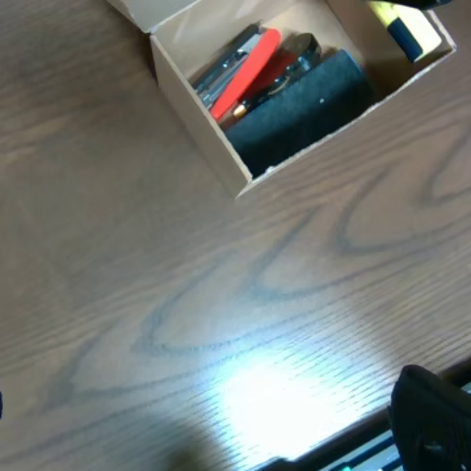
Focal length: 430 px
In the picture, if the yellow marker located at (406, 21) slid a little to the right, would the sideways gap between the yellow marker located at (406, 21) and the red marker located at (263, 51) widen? Yes
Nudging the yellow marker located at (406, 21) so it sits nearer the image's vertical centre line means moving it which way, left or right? Left
